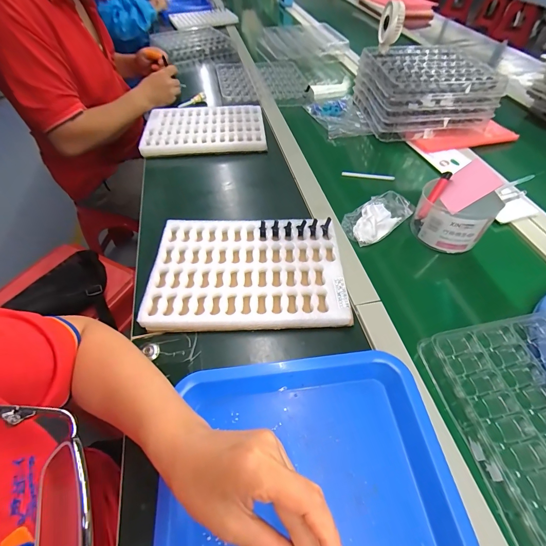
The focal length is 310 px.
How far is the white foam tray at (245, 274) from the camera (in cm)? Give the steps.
Edges: (138, 312), (352, 308)
Real span ≈ 31.8 cm
Span in the image = sqrt((352 - 138)^2 + (312 - 308)^2) = 214 px
Depth = focal length * real span / span in the image = 310 * 31.8 / 214 = 46.1 cm
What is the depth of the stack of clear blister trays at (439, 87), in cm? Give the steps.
Edges: (353, 92), (504, 92)
Real span ≈ 37.4 cm
Span in the image = 504 - 353 = 151 px
Depth = focal length * real span / span in the image = 310 * 37.4 / 151 = 76.8 cm
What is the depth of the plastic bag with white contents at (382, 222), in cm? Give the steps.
Edges: (347, 237), (406, 199)
Real span ≈ 12.2 cm
Span in the image = sqrt((406 - 347)^2 + (237 - 199)^2) = 70 px
Depth = focal length * real span / span in the image = 310 * 12.2 / 70 = 54.0 cm
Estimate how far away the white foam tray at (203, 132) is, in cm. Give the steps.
Edges: (142, 133), (264, 127)
Real span ≈ 29.3 cm
Span in the image = sqrt((264 - 142)^2 + (133 - 127)^2) = 122 px
Depth = focal length * real span / span in the image = 310 * 29.3 / 122 = 74.5 cm
